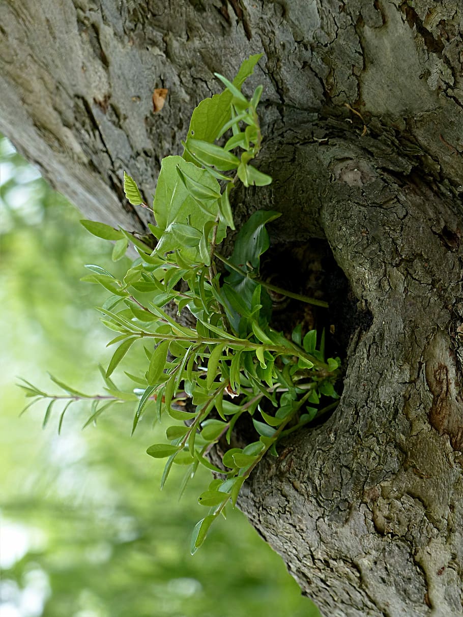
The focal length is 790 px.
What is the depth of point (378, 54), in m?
0.467
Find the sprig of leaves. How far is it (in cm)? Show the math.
Pixel: (217, 303)
Opposite edges: (202, 540), (221, 78)
Apparent size = √((221 - 202)² + (540 - 78)²) = 462 px
True size ≈ 26.4 cm
Depth = focal length × true size / apparent size = 790 × 26.4 / 462 = 45.1 cm
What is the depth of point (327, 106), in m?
0.506
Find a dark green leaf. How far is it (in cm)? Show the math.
Pixel: (213, 155)
Opposite edges: (187, 142), (237, 167)
Apparent size = √((237 - 187)² + (167 - 142)²) = 56 px
True size ≈ 2.7 cm
Depth = focal length × true size / apparent size = 790 × 2.7 / 56 = 38.1 cm
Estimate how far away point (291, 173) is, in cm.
49.4
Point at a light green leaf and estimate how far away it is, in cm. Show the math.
Pixel: (216, 108)
Opposite edges: (183, 156), (257, 54)
Apparent size = √((257 - 183)² + (156 - 54)²) = 126 px
True size ≈ 6.5 cm
Depth = focal length × true size / apparent size = 790 × 6.5 / 126 = 40.8 cm
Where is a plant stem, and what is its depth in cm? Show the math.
Pixel: (272, 286)
Opposite edges: (214, 253), (326, 307)
Apparent size = √((326 - 214)² + (307 - 253)²) = 124 px
True size ≈ 7.6 cm
Depth = focal length × true size / apparent size = 790 × 7.6 / 124 = 48.4 cm
